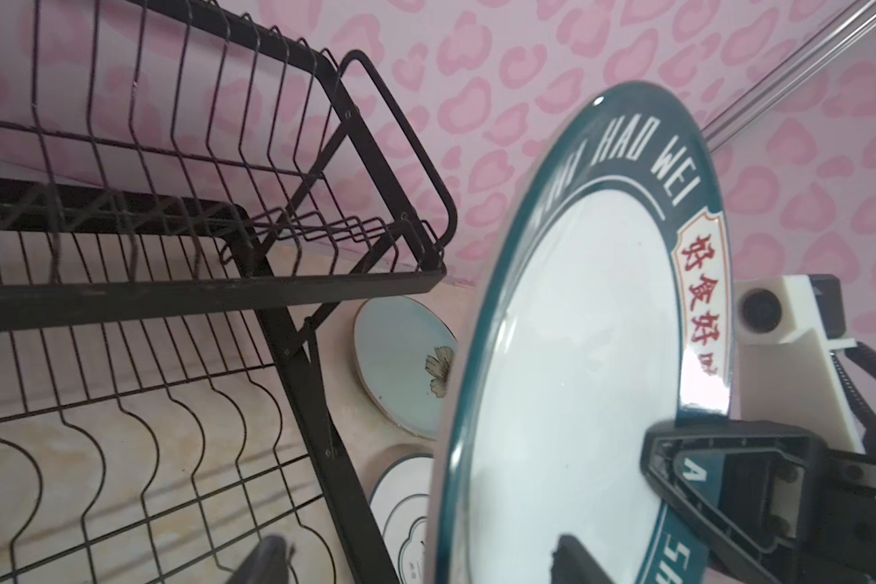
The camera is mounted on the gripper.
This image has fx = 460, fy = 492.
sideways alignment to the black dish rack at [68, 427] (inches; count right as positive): -10
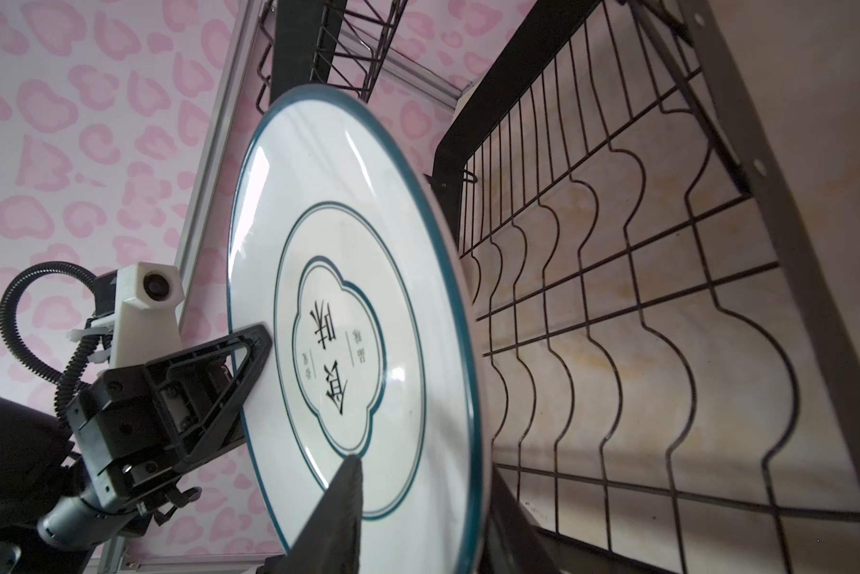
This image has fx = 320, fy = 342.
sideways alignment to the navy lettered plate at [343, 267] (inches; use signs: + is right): -1
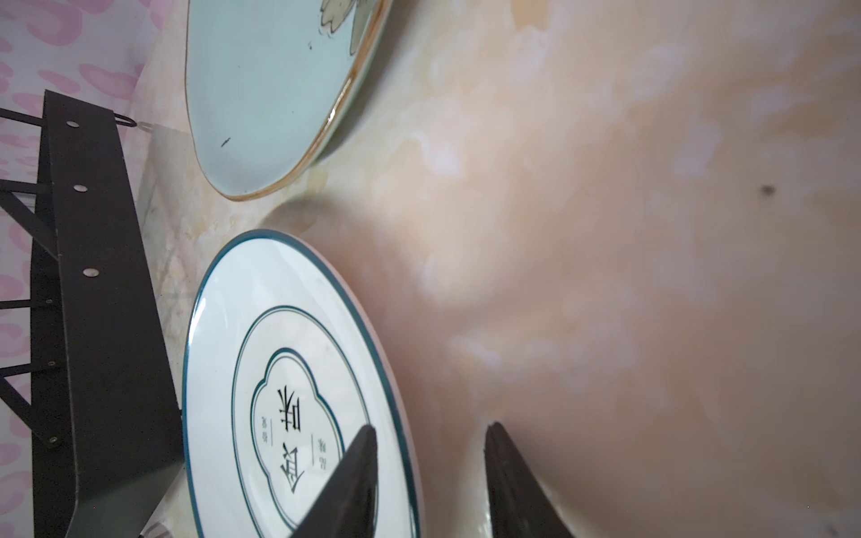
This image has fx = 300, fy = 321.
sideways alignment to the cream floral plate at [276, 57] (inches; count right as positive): -3
